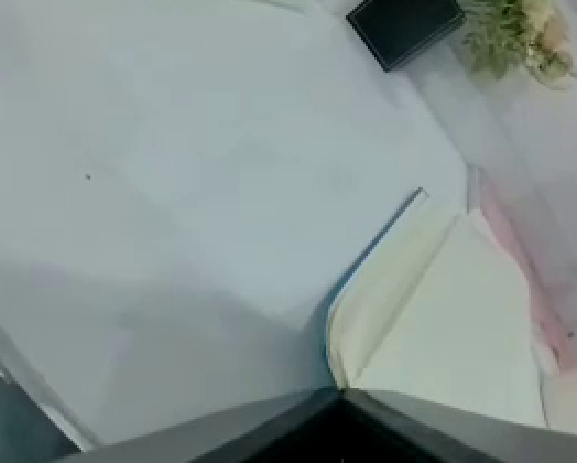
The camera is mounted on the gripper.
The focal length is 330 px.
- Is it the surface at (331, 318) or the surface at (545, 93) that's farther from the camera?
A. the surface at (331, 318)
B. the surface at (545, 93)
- B. the surface at (545, 93)
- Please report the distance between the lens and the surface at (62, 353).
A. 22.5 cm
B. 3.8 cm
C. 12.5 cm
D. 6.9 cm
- D. 6.9 cm
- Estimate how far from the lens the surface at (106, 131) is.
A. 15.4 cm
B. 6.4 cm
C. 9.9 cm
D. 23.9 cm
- C. 9.9 cm
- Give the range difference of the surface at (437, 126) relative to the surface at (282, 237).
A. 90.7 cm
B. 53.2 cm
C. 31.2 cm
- C. 31.2 cm
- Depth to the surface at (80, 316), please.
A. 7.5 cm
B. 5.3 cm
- A. 7.5 cm
